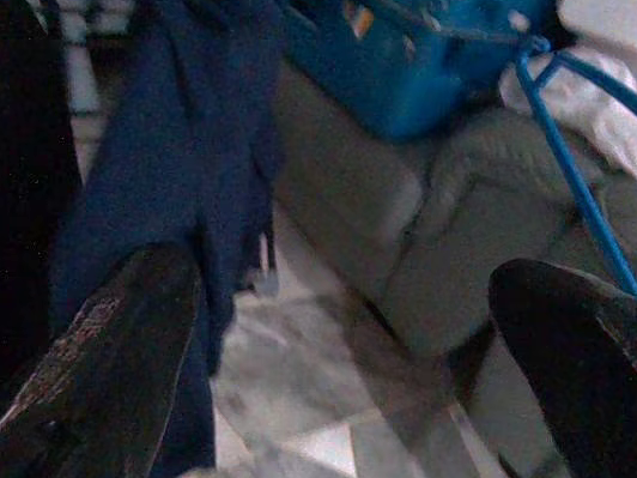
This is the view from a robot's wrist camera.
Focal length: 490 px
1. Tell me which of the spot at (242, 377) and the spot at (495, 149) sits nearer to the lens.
The spot at (495, 149).
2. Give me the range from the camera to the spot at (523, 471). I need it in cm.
85.2cm.
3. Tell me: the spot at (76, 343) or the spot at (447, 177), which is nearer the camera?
The spot at (76, 343).
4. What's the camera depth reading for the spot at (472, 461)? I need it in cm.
90.8cm.
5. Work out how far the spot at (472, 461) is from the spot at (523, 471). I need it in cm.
9.3cm.
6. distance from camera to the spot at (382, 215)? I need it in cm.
87.9cm.
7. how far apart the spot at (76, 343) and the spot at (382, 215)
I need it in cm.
83.0cm.
